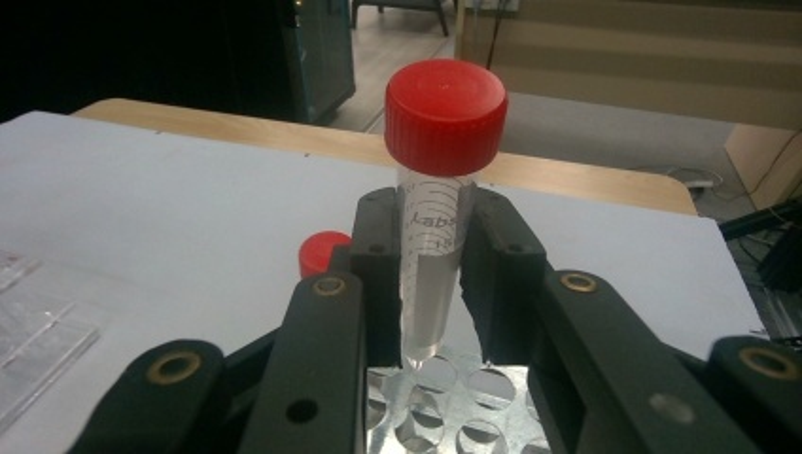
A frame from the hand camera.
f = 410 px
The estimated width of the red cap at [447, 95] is 1.8 cm.
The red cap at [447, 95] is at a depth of 6.2 cm.
